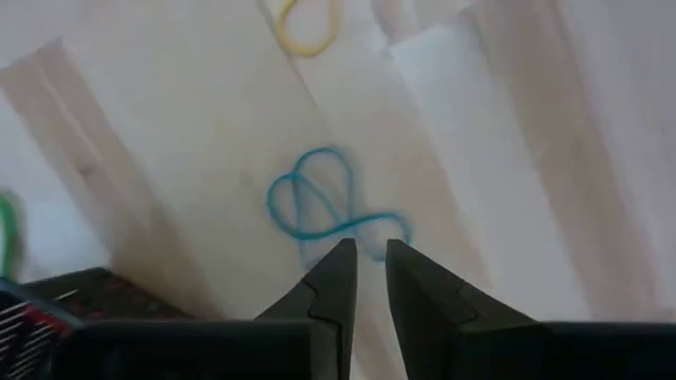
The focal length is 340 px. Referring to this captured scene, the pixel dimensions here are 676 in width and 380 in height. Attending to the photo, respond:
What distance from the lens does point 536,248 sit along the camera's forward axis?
0.606ft

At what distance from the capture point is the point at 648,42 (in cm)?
16.5

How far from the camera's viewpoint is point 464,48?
0.17m

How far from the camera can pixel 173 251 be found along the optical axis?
0.18 m

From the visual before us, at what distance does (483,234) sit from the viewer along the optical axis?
183 millimetres

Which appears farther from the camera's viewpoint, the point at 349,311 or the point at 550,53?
the point at 550,53

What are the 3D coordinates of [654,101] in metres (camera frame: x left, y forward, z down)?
(-0.157, 0.171, -0.045)

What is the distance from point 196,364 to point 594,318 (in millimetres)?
230

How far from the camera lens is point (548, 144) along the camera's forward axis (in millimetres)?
174

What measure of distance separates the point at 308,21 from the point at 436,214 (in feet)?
0.38

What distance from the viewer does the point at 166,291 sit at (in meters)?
0.19

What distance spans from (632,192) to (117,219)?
10.64 inches

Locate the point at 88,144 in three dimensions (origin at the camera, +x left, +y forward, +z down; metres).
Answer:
(0.126, 0.171, -0.024)

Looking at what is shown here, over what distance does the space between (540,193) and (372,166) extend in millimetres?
89

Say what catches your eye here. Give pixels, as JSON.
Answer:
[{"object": "blue rubber band", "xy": [321, 206]}]

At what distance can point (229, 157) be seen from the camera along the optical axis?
17.3cm

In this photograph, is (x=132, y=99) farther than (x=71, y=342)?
Yes

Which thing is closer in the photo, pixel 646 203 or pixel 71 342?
pixel 71 342
